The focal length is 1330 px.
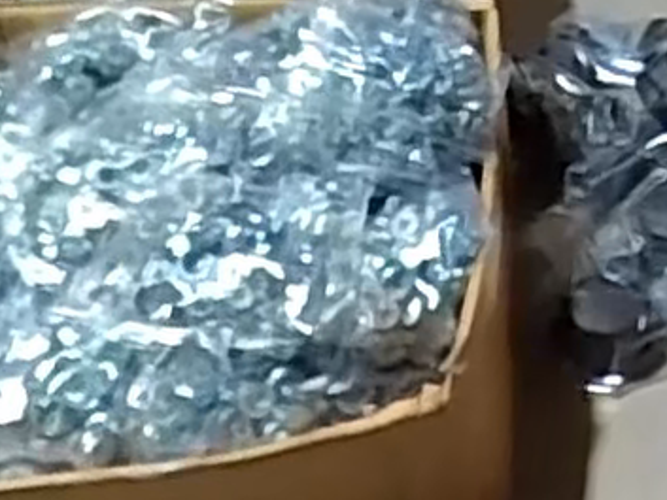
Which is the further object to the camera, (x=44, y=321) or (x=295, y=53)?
(x=295, y=53)

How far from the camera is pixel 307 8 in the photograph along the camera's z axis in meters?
0.686

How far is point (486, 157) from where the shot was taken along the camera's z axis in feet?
1.947

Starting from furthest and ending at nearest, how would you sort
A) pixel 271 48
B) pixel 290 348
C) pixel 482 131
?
pixel 271 48 > pixel 482 131 > pixel 290 348

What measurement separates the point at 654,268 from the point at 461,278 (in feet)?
0.493

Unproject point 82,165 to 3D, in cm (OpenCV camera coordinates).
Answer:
(-11.1, -3.9, 61.7)

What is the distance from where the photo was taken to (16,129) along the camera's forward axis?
0.702 metres

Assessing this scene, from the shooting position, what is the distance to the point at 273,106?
2.005ft

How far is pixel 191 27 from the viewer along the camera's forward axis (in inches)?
27.85

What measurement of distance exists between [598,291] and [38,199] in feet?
0.875

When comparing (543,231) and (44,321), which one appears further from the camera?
(543,231)

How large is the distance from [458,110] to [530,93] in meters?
0.134

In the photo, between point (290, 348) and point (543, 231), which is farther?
point (543, 231)

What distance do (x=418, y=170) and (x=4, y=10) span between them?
272mm

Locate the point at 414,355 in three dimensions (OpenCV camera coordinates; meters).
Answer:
(0.033, 0.043, 0.543)

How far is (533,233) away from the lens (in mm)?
725

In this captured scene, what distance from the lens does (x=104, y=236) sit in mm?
592

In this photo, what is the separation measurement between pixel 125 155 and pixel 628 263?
25.3cm

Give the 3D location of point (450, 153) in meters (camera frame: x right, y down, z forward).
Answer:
(0.052, -0.043, 0.591)

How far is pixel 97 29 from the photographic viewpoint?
0.703 m

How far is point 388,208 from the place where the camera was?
58.0 centimetres

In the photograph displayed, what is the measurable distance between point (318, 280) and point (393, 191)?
67 mm

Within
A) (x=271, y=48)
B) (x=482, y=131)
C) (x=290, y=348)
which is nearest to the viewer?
(x=290, y=348)
